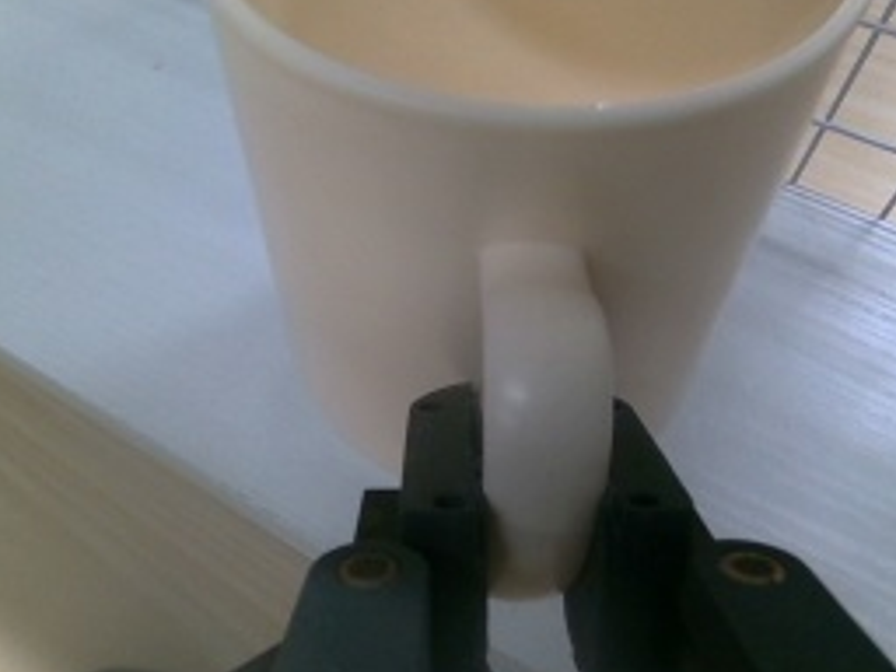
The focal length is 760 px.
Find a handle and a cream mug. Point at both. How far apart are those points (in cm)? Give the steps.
Handle: pixel (547, 344), depth ≈ 7.2 cm
Cream mug: pixel (516, 138), depth ≈ 7.0 cm
Gap across the image ≈ 1.9 cm
Depth gap = 7.2 - 7.0 = 0.2 cm
Distance = √(gap across the image² + depth gap²) = √(1.9² + 0.2²) = 1.9 cm
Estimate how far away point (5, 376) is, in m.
0.18
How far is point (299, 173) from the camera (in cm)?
8.3
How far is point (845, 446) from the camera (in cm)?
16.4
